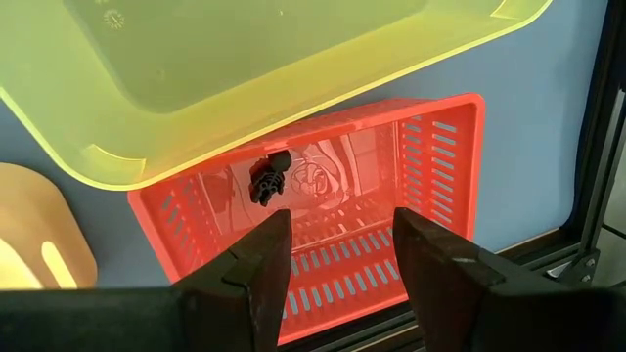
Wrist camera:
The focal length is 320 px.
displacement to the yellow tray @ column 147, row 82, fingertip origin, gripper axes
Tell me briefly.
Roughly 0.089 meters left, 0.044 meters up and 0.061 meters forward.

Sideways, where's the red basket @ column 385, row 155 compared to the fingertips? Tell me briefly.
Probably 0.037 meters right.

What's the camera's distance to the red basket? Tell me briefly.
Maybe 0.204 meters.

